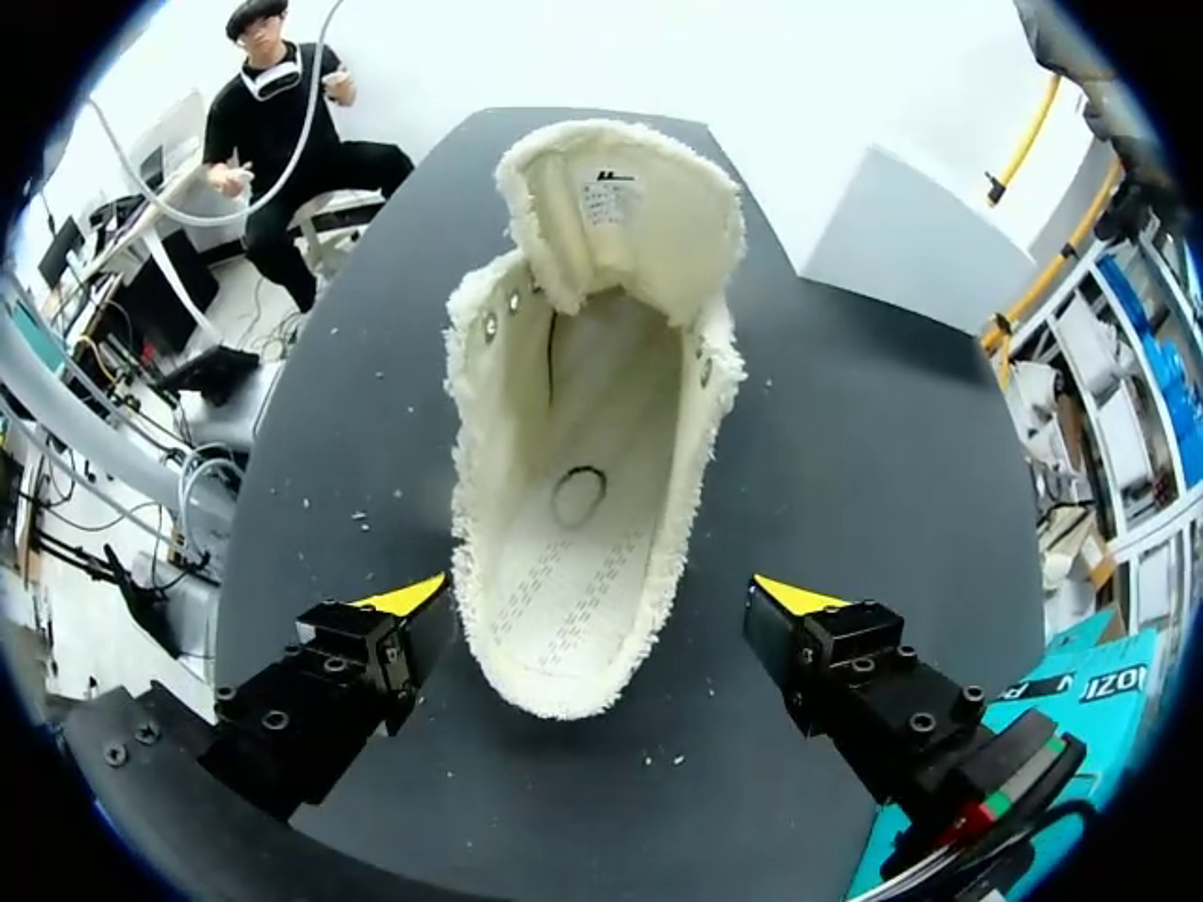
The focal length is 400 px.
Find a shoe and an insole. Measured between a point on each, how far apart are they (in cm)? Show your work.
Shoe: pixel (594, 365), depth ~ 21.0 cm
Insole: pixel (566, 587), depth ~ 16.0 cm
Difference in the image plane ~ 10.3 cm
Depth difference = 21.0 - 16.0 = 5.0 cm
Straight-line distance = sqrt(difference in the image plane**2 + depth difference**2) = sqrt(10.3**2 + 5.0**2) = 11.4 cm
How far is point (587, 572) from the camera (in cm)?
16.4
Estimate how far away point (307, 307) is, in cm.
106.6
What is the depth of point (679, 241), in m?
0.124
